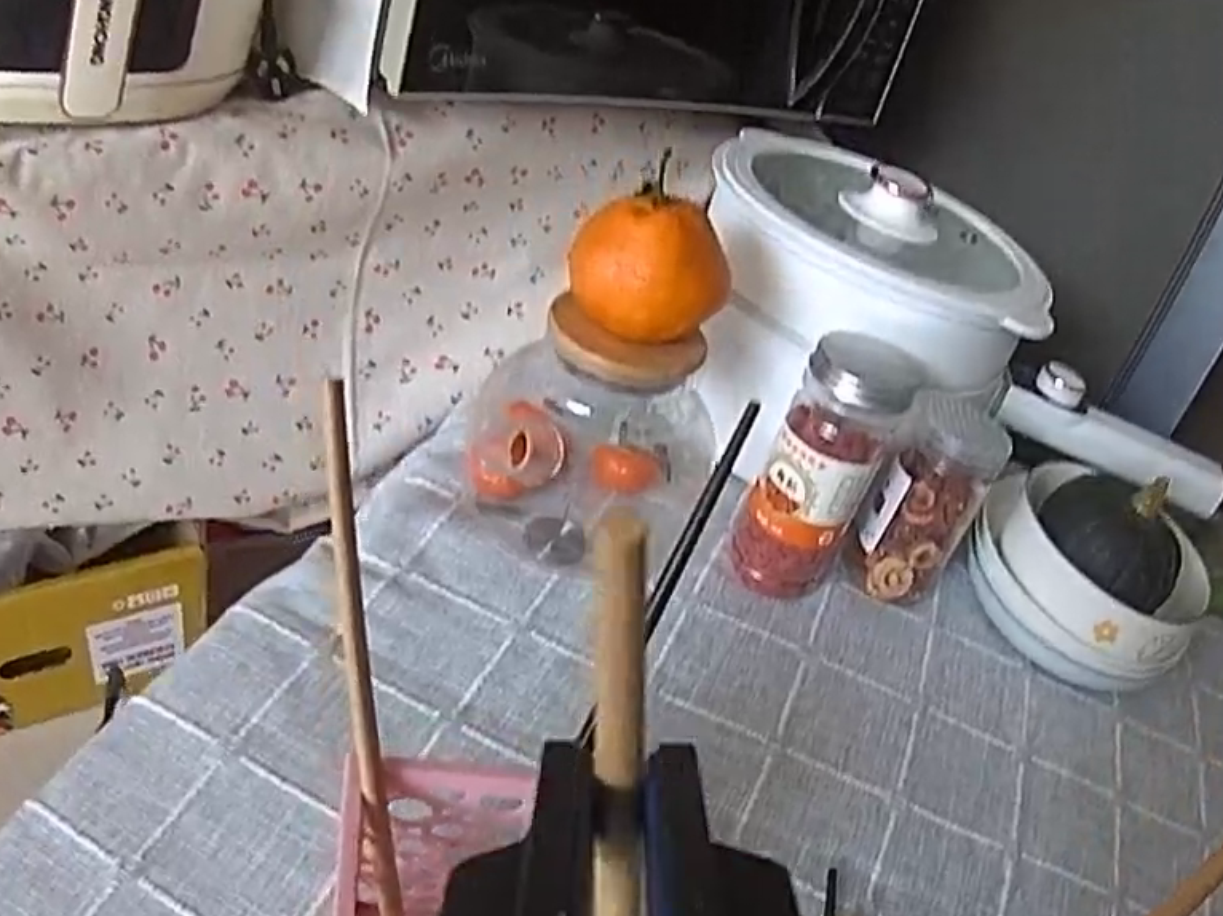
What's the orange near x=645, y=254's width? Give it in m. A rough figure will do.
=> About 0.07 m
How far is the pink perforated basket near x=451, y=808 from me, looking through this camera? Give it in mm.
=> About 312 mm
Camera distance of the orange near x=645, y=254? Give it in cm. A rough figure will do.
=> About 45 cm
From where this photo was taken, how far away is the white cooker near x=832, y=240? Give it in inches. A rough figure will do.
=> About 21 in
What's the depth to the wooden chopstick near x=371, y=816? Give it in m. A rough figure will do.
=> About 0.29 m
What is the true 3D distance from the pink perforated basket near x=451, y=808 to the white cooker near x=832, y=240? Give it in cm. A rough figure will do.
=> About 38 cm
